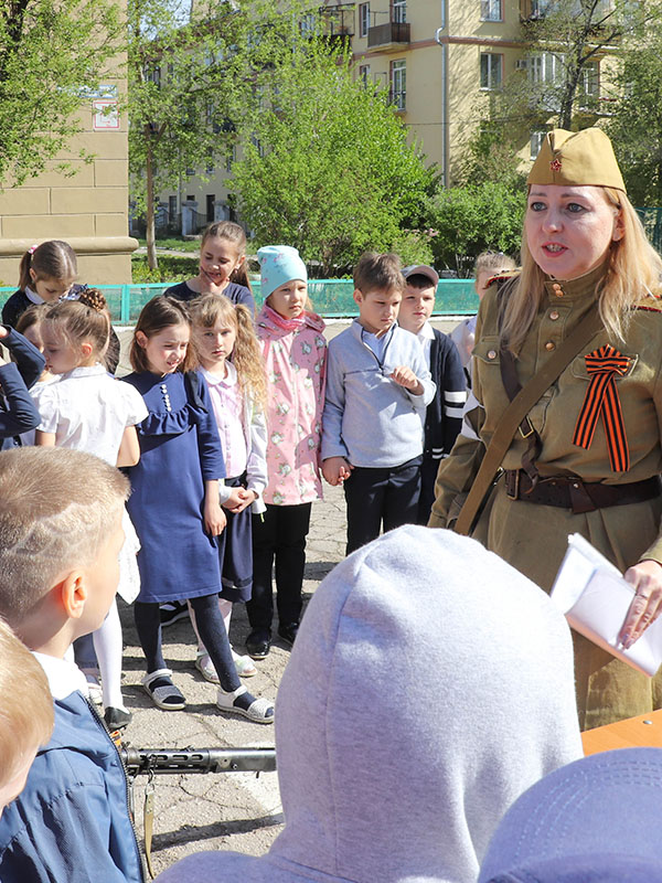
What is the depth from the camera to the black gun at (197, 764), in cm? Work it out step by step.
Edge pixels: (119, 752), (275, 752)
Real size across the line of sight ≈ 34.6 cm
Size in pixels = 275 − 119 = 156 px
Focal length ≈ 1120 px
Distance = focal length × real size / size in pixels = 1120 × 34.6 / 156 = 248.4 cm
